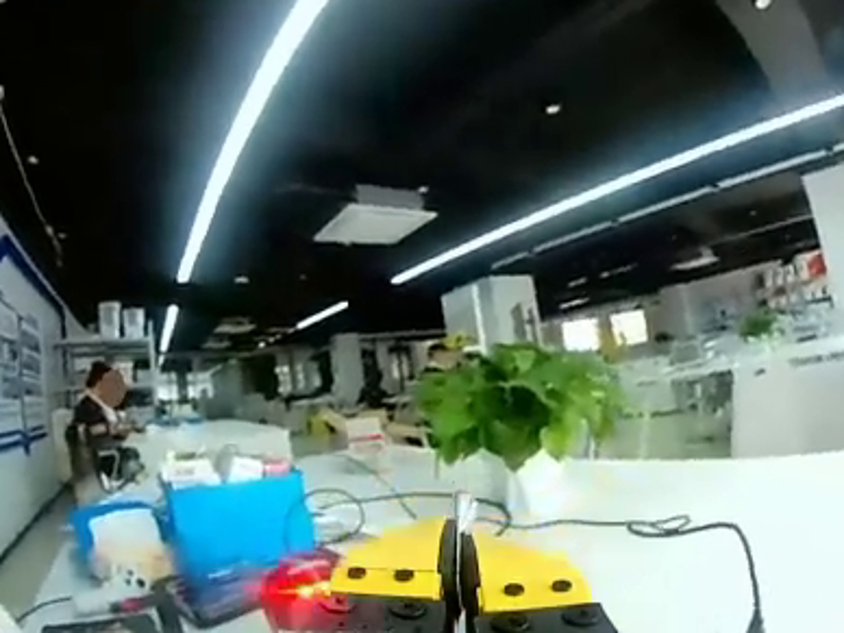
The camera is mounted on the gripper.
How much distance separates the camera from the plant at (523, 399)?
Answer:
72.1 cm
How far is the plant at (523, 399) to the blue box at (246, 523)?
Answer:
46.9 cm
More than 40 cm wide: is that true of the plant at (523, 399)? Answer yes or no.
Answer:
no
